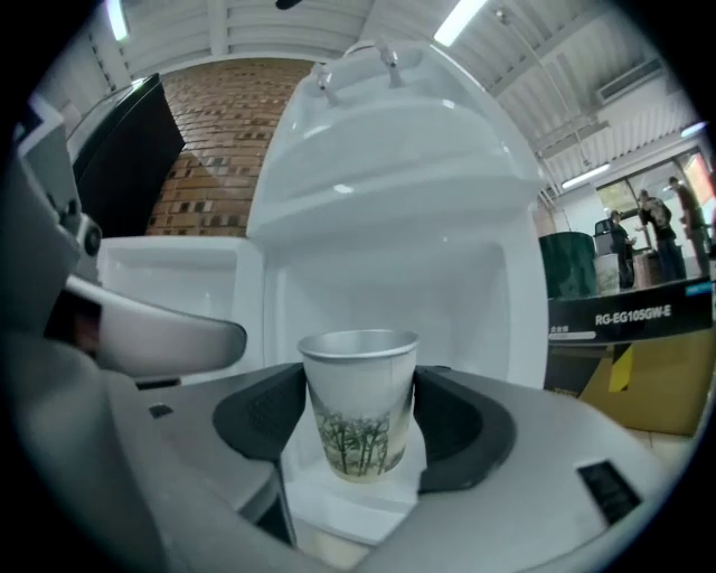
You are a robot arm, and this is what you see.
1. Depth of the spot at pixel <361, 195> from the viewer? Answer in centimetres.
The spot at pixel <361, 195> lies at roughly 11.9 cm from the camera.
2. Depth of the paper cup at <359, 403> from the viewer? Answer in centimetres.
The paper cup at <359, 403> lies at roughly 6.7 cm from the camera.
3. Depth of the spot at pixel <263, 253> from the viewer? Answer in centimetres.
The spot at pixel <263, 253> lies at roughly 17.4 cm from the camera.
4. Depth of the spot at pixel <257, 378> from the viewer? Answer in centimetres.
The spot at pixel <257, 378> lies at roughly 6.0 cm from the camera.
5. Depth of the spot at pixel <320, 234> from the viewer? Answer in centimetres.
The spot at pixel <320, 234> lies at roughly 16.1 cm from the camera.
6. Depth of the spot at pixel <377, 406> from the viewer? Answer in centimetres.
The spot at pixel <377, 406> lies at roughly 6.8 cm from the camera.
